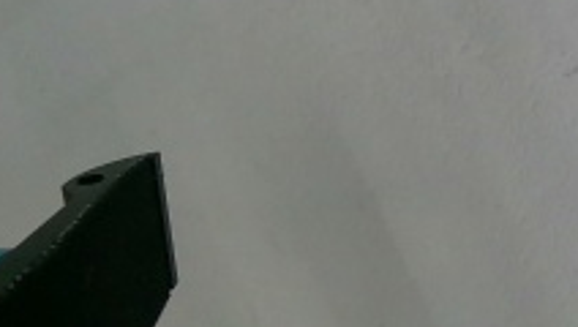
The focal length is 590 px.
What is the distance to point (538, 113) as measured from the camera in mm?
192

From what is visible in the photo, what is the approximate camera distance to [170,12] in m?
0.196

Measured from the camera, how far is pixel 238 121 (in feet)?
0.643

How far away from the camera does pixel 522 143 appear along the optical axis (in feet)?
0.631

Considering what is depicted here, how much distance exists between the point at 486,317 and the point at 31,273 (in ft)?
0.530

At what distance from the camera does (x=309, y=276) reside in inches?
7.75

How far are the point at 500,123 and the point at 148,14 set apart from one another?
0.120 m

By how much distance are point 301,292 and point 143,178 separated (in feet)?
0.365

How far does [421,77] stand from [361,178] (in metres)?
0.039

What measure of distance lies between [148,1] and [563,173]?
148mm

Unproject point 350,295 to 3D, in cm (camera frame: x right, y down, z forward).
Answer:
(2.1, 4.4, 19.7)

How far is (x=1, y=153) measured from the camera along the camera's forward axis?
0.200 m

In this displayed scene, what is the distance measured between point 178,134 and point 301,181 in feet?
0.137

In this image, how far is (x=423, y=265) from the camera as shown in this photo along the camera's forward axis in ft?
0.640

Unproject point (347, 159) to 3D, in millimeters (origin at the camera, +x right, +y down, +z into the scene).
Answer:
(20, -1, 195)

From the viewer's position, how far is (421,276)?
0.641ft

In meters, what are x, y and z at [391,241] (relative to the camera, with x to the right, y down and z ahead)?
(0.034, 0.026, 0.195)

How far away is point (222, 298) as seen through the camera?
0.651ft
